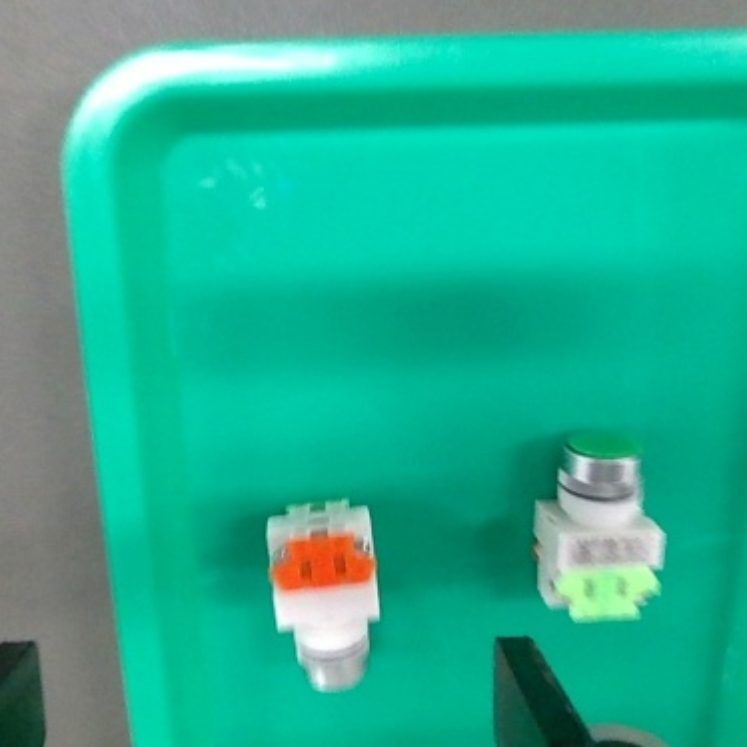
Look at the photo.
How far is the green tray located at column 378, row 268 displaced sideways from the gripper fingers? Reply in plain English.
The arm's lateral step to align the jaws with the green tray is 3.0 cm right.
In the wrist image, what vertical offset does the green tray have from the end effector's pointing axis? Reply in plain English.
Relative to where the jaws point in the wrist view, the green tray is 9.7 cm up.
How far ahead along the tool axis is the green tray from the TCP? Reply in plain English.
Only counting the approach direction, the green tray is forward of the fingertip plane by 11.0 cm.
